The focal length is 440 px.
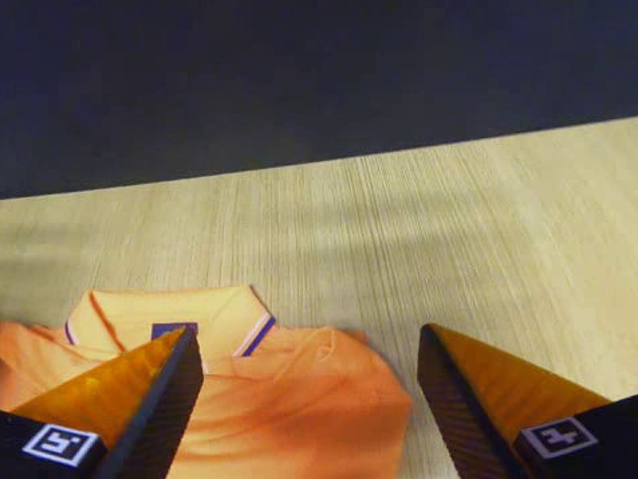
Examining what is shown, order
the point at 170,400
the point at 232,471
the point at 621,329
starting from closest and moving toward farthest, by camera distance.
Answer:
the point at 170,400
the point at 232,471
the point at 621,329

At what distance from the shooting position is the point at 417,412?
0.258m

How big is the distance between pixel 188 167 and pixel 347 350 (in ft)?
0.853

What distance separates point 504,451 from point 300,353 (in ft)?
0.725

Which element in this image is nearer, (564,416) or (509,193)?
(564,416)

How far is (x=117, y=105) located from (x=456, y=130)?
319 millimetres

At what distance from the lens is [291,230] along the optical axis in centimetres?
37.7

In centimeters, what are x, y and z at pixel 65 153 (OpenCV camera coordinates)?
(-26.2, -8.9, 38.2)

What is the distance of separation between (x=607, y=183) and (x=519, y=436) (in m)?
0.374

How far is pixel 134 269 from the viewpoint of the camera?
36.5 centimetres

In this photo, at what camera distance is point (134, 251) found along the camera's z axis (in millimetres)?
378

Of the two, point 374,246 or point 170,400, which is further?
point 374,246

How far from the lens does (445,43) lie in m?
0.289

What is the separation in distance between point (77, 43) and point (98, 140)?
0.410ft

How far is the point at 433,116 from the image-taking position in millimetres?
370

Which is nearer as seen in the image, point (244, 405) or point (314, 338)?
point (244, 405)

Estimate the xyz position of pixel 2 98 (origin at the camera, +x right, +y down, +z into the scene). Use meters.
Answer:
(-0.298, -0.133, 0.303)

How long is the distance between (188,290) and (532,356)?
266 mm

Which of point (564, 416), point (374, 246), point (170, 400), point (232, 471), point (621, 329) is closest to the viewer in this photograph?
point (564, 416)

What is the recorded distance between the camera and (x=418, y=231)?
1.174 feet

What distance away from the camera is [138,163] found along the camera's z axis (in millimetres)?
404

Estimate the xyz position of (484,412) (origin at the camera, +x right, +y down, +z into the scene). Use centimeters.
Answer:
(4.3, 5.3, 10.0)

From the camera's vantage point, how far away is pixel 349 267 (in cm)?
34.4
